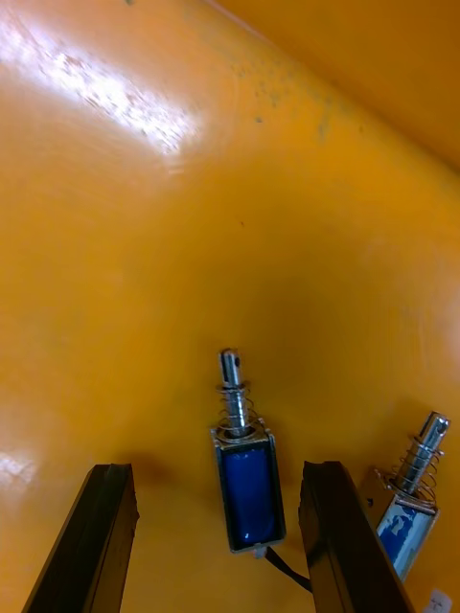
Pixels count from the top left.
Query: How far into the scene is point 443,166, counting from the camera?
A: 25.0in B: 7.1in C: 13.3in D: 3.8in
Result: D
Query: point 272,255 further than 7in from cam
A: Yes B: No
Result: B
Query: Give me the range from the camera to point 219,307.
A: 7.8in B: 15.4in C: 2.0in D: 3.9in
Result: D
